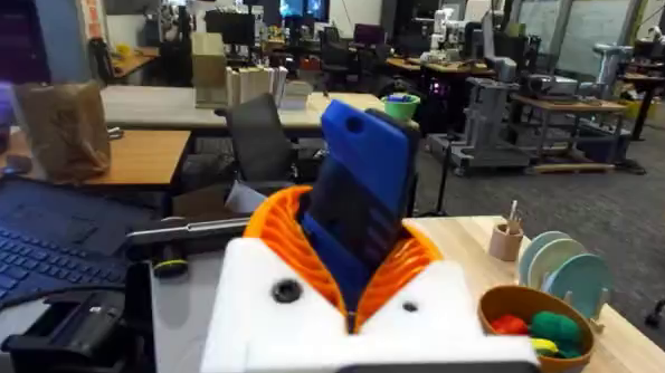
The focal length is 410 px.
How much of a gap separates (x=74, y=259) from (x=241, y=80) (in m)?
1.713

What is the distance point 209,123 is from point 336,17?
16.246 feet

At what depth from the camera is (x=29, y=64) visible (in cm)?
148.1

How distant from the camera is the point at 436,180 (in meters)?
3.795

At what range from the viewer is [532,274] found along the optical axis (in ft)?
2.185

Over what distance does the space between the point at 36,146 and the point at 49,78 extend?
50.0cm

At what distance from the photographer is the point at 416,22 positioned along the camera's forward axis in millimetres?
6262

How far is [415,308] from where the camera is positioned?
145 millimetres

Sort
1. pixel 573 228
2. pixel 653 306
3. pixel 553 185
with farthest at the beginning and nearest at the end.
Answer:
pixel 553 185 > pixel 573 228 > pixel 653 306

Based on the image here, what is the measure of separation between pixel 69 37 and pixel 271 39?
11.002 feet

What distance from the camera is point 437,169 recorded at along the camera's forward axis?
13.409 ft

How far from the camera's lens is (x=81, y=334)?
0.303 metres

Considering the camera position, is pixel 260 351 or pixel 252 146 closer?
pixel 260 351

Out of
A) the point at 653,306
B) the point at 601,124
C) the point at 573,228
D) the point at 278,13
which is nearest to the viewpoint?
the point at 653,306

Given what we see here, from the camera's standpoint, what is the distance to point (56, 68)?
2503 millimetres

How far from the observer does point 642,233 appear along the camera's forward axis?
3.070m

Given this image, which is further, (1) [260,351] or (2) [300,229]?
(2) [300,229]

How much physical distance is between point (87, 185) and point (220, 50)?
1.272m

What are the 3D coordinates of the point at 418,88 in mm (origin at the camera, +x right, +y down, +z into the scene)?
(1077, -1226, 5075)

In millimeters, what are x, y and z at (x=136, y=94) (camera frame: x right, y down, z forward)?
(-1152, -545, 2443)

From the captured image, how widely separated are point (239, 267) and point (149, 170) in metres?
1.346

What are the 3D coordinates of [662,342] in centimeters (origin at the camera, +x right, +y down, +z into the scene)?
(159.7, 75.7, 193.8)
